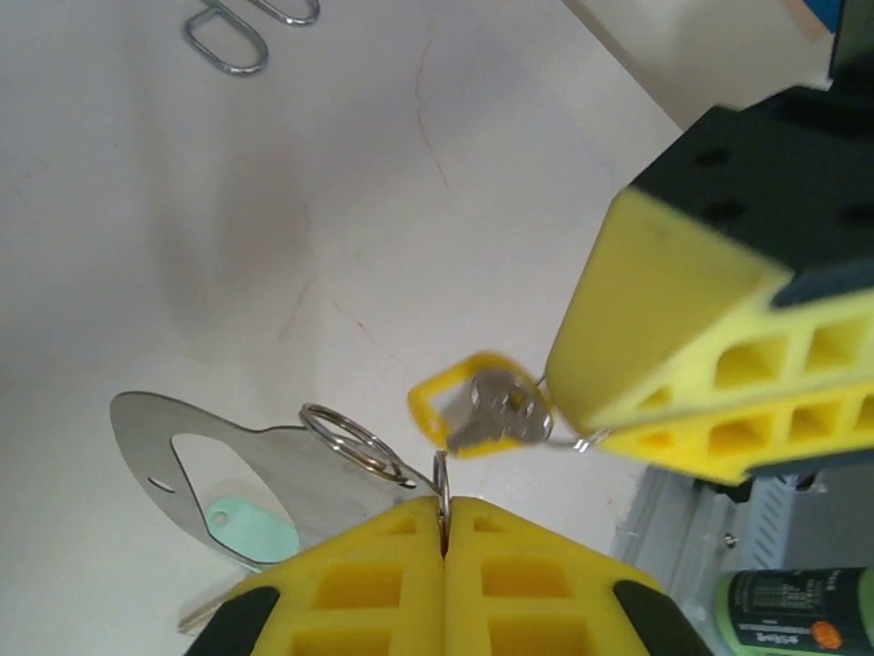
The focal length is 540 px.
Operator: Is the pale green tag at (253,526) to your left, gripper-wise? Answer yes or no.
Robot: Yes.
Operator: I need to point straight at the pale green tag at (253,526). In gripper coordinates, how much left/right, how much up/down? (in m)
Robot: 0.080 m to the left; 0.102 m down.
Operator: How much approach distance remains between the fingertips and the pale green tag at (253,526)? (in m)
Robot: 0.097 m.
